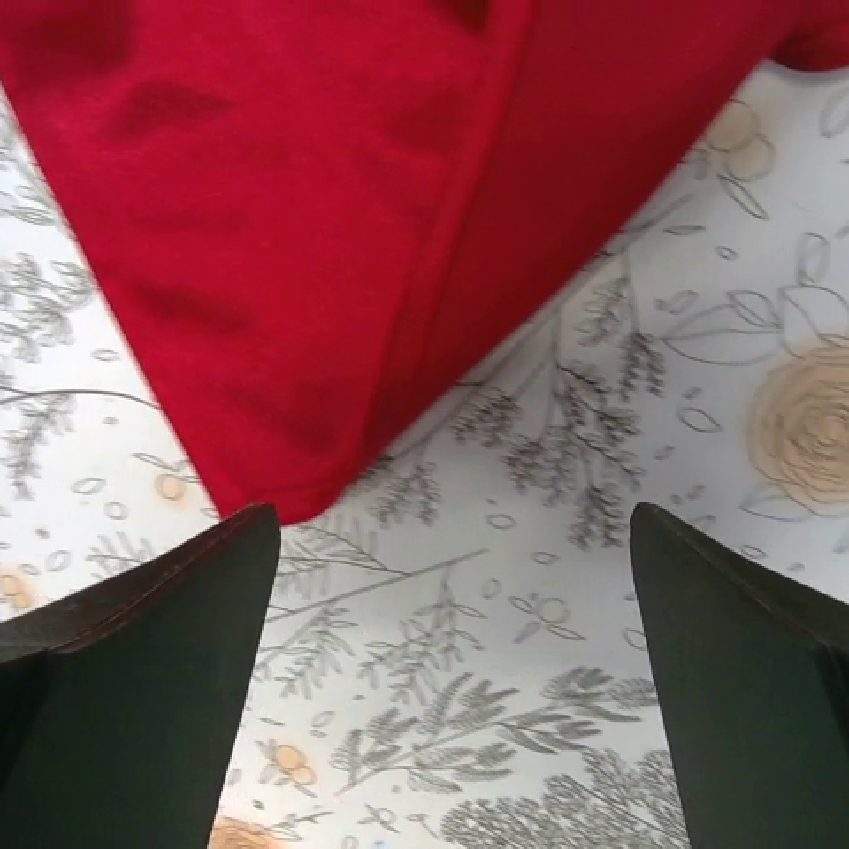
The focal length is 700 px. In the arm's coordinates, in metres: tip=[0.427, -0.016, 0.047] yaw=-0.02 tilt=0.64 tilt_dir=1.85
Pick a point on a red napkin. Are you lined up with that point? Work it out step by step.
Red napkin: at (322, 198)
Going straight down, the gripper lands at: (483, 470)
Gap right in the picture ≈ -0.039 m
Gap up in the picture ≈ 0.068 m
Picture right, in the arm's axes = (cos(yaw), sin(yaw)) = (cos(-0.02), sin(-0.02)) = (1.000, -0.020)
Picture up, in the arm's axes = (-sin(yaw), cos(yaw)) = (0.020, 1.000)
Move = gap right * picture right + gap up * picture up = -0.039 * (1.000, -0.020) + 0.068 * (0.020, 1.000) = (-0.038, 0.069) m
New position = tip + move = (0.427, -0.016) + (-0.038, 0.069) = (0.389, 0.053) m
Length of the move = sqrt((-0.038)^2 + 0.069^2) = 0.079 m
Lined up (within 0.02 m)? 0.079 >= 0.02, so no
